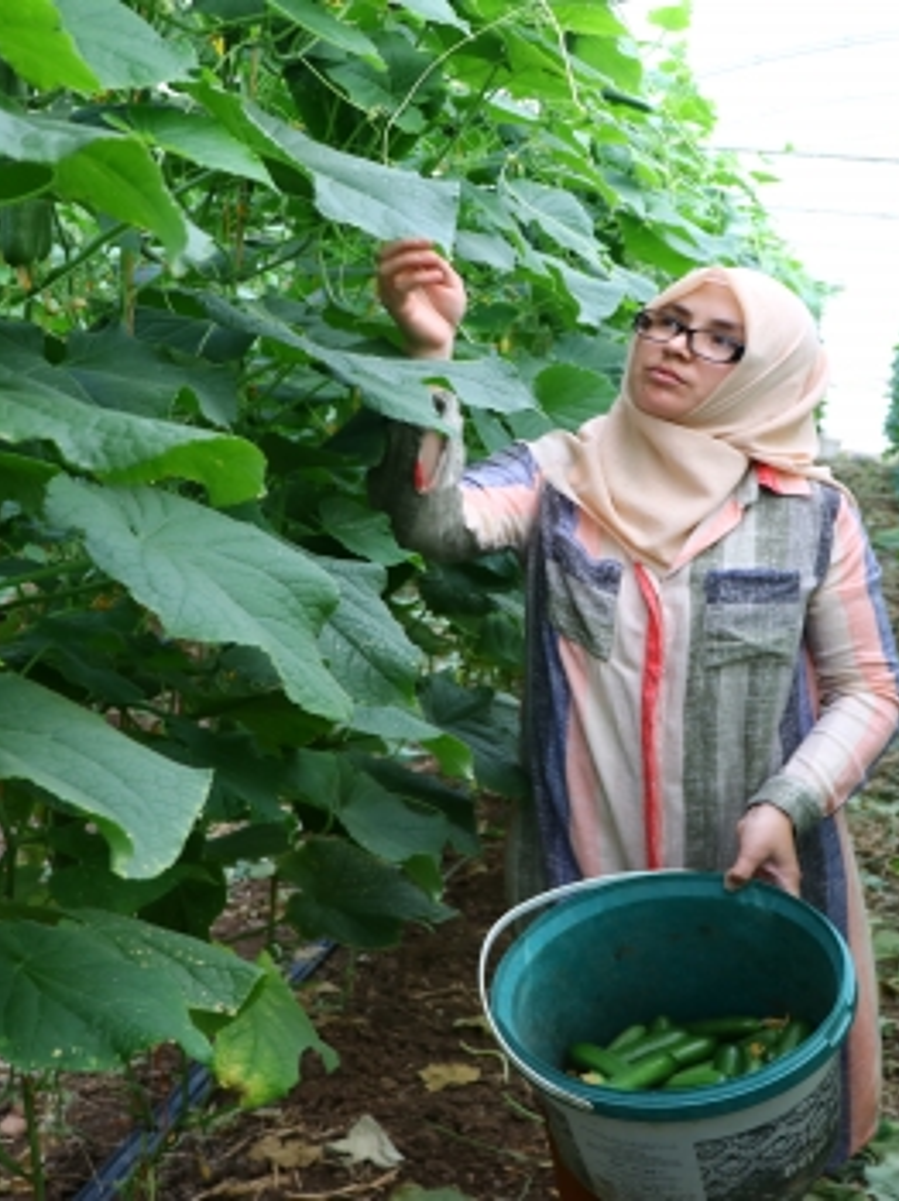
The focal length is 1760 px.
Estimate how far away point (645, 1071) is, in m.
2.18
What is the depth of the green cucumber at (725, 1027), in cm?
230.3
